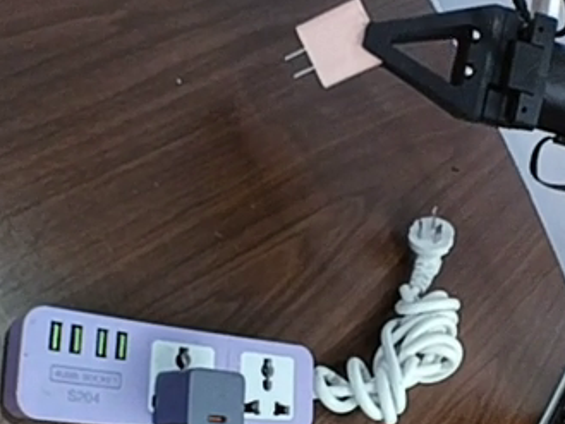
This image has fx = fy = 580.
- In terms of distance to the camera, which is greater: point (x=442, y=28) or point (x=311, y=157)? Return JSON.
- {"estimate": "point (x=311, y=157)"}
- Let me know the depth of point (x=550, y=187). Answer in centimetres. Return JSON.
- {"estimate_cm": 61.0}
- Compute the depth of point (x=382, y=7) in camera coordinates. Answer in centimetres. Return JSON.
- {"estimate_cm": 51.6}
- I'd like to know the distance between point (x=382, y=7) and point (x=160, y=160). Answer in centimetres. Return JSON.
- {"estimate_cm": 29.9}
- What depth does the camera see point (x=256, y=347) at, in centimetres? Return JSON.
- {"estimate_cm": 29.1}
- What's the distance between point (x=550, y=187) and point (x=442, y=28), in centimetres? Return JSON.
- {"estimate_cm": 38.4}
